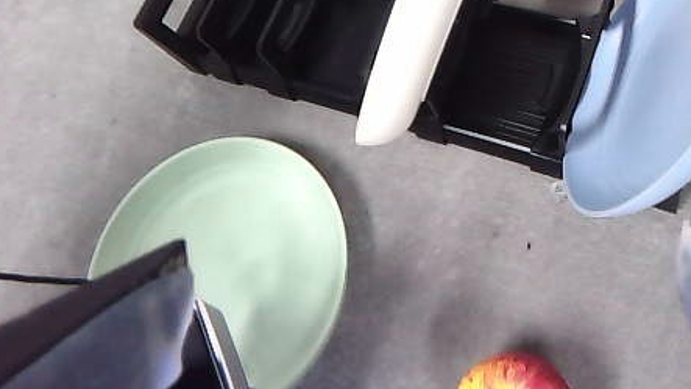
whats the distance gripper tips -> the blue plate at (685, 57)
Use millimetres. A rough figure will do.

328

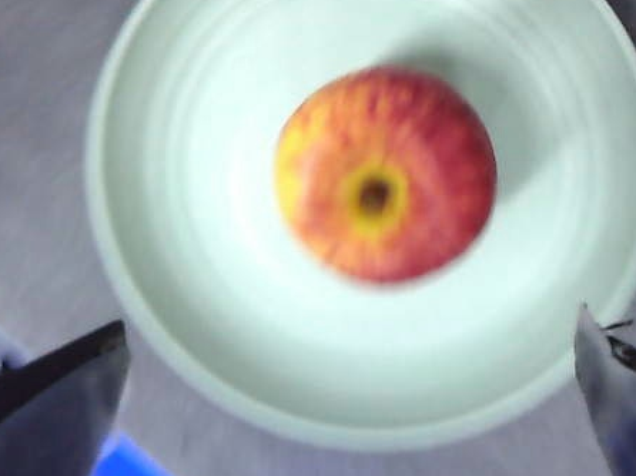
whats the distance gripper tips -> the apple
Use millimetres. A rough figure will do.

64

